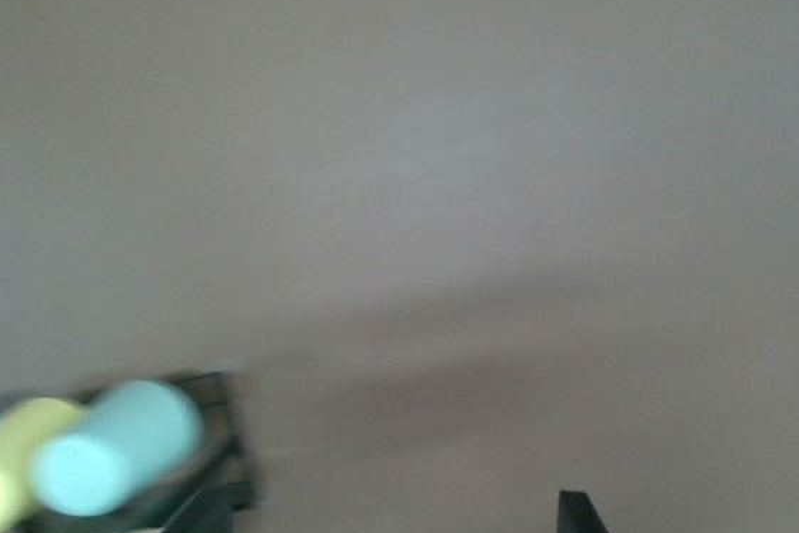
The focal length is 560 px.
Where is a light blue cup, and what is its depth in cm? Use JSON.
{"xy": [142, 427], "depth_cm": 39.2}
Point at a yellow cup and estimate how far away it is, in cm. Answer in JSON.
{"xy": [6, 499], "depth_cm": 36.2}
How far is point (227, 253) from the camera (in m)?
0.488
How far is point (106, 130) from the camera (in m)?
0.474
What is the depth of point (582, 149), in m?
0.473
